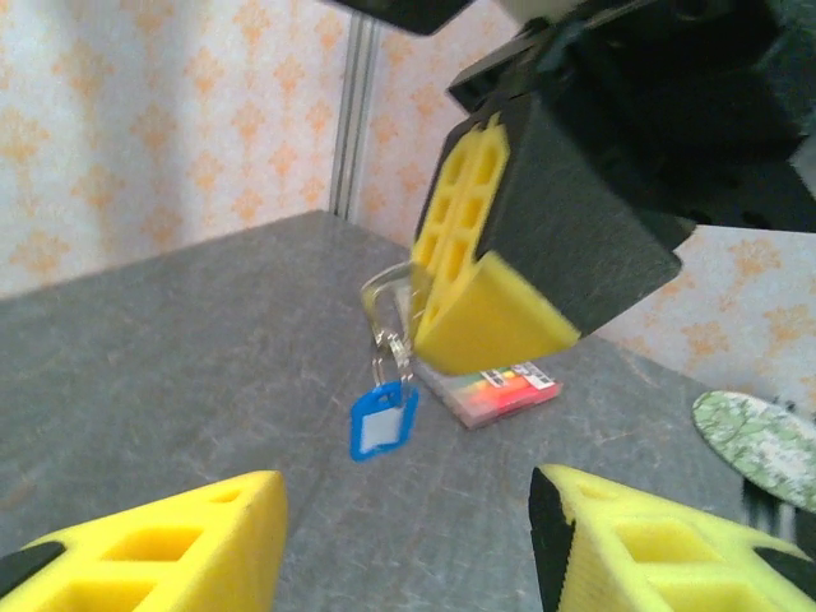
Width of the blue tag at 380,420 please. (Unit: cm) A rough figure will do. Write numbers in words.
Two centimetres
